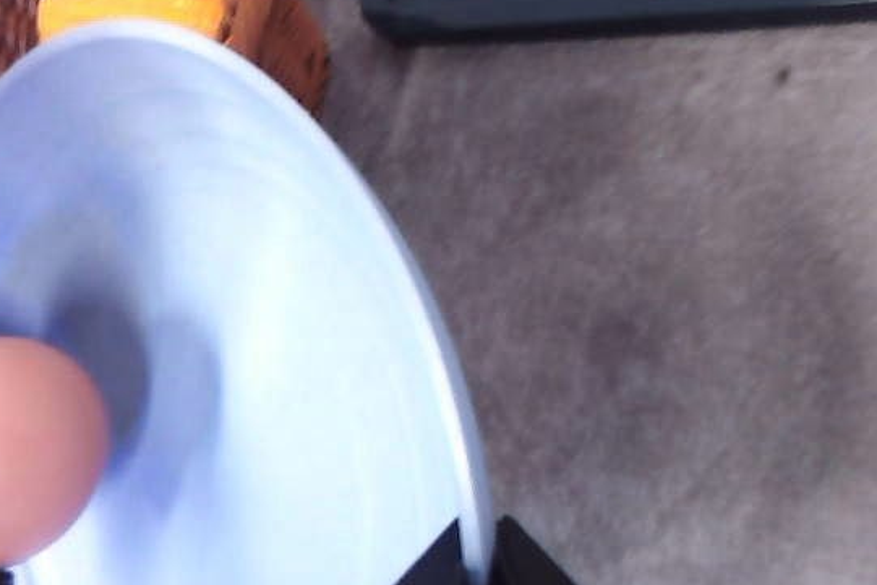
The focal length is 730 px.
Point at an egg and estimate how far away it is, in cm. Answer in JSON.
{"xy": [29, 444], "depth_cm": 15.7}
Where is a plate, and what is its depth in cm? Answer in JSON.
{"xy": [159, 219], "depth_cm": 16.7}
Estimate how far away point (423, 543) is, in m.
0.133
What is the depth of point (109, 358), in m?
0.189
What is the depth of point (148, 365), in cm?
18.3
